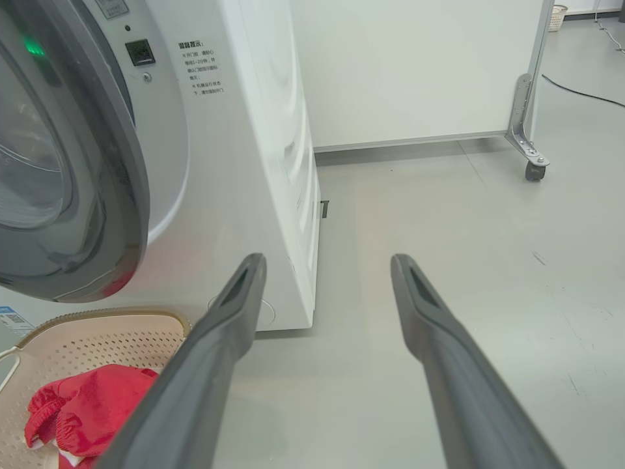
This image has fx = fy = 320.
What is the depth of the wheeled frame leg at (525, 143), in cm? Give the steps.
Actual size ≈ 23.7 cm
Edges: (515, 90), (533, 180)
Size in the image = sqrt((533 - 515)^2 + (180 - 90)^2) = 92 px
Depth = focal length * actual size / size in the image = 320 * 23.7 / 92 = 82.4 cm
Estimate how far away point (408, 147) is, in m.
1.039
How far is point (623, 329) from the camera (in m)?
0.482
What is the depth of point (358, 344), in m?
0.532
